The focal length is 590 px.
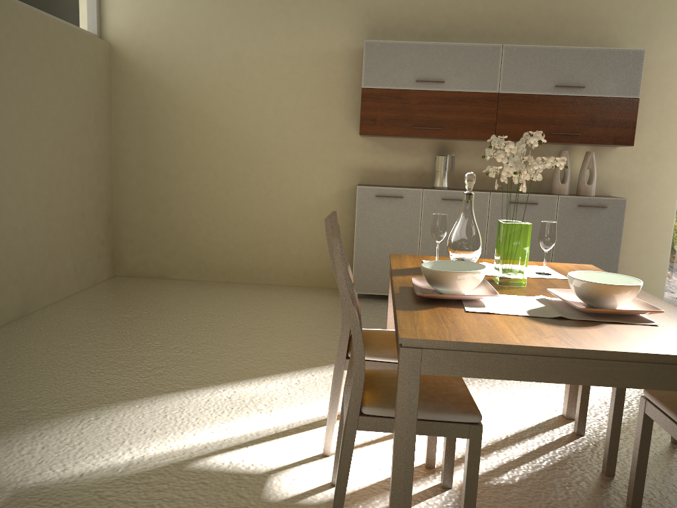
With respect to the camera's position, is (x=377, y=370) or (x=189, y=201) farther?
(x=189, y=201)

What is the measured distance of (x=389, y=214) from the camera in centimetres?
517

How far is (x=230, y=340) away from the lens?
3.98 m

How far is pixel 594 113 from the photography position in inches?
194

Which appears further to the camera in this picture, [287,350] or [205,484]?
[287,350]

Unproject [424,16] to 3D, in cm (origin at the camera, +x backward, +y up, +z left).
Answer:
(-521, 211, -76)

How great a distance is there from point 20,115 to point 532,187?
4.23 metres

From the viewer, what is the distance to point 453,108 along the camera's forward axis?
4.99m

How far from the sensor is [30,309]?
4.38 metres

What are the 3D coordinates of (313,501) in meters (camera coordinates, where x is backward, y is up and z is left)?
(-2.17, -0.92, 0.09)

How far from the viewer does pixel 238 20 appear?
17.5 ft

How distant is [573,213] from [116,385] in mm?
3888

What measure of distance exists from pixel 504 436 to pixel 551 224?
40.3 inches

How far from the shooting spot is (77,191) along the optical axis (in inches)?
196

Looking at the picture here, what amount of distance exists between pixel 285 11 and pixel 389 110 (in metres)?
1.34

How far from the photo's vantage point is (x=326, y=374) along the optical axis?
3.44m

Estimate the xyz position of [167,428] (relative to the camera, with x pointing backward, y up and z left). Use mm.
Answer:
(-2690, -799, 784)

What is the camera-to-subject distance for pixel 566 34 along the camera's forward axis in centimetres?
515

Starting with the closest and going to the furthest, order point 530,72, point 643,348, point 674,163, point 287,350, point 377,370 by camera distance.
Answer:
point 643,348, point 377,370, point 287,350, point 530,72, point 674,163

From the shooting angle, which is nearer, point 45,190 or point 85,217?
point 45,190

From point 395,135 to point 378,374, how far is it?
10.7 ft

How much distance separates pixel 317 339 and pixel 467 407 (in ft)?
7.36

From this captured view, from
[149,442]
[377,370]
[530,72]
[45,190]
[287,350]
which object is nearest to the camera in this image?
[377,370]
